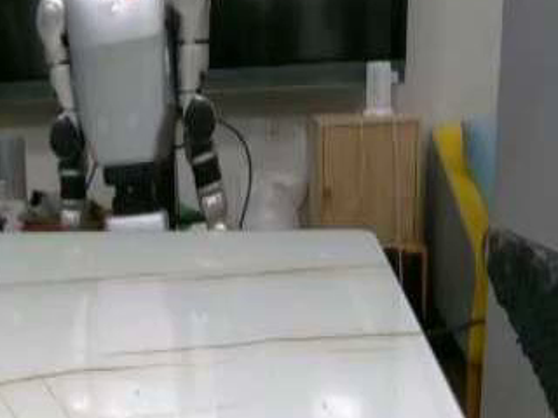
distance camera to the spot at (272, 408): 1.6 ft
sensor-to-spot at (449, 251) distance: 7.0 ft
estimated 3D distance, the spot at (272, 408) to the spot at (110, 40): 2.4 ft
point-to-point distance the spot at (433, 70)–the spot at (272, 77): 2.2 ft
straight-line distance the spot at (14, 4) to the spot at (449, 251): 6.3 ft
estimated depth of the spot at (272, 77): 7.7 ft
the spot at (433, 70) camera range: 8.1 ft
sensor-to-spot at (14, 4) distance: 7.7 ft
